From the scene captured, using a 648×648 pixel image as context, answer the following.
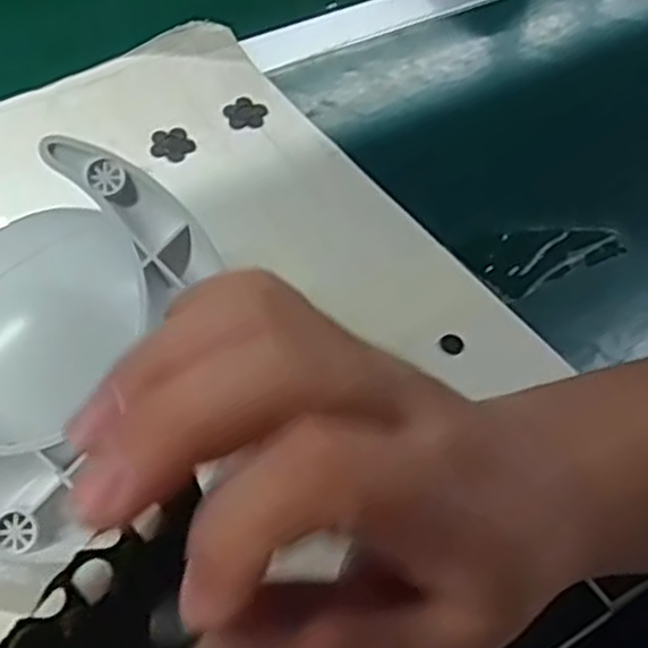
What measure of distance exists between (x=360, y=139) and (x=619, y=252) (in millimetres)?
153

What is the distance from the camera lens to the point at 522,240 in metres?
0.461

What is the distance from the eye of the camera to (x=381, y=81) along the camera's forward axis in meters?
0.532

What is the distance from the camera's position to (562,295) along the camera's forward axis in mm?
436

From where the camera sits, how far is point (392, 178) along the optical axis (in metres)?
0.468

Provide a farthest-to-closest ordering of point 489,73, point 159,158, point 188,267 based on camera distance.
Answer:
point 489,73 → point 159,158 → point 188,267

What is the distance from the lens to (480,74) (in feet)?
1.762

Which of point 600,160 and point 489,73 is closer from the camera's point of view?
point 600,160

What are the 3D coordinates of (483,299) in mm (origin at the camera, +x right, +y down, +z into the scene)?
(78, -13, 429)

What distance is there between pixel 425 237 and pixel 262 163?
102mm

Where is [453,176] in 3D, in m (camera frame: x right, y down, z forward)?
(0.073, -0.085, 0.475)

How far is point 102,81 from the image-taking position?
49.3cm

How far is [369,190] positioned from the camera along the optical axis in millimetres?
463

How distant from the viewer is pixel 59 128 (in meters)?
0.477

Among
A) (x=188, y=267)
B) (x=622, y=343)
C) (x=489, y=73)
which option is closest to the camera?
(x=188, y=267)

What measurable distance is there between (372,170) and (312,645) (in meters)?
0.347

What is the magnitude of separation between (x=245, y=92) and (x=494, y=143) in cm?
15.3

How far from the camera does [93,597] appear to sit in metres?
0.181

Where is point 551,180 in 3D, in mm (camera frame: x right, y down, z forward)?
(127, -82, 480)

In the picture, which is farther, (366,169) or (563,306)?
(366,169)

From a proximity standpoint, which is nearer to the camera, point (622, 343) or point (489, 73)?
point (622, 343)

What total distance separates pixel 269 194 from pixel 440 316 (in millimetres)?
117

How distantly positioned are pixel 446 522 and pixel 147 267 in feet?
0.391
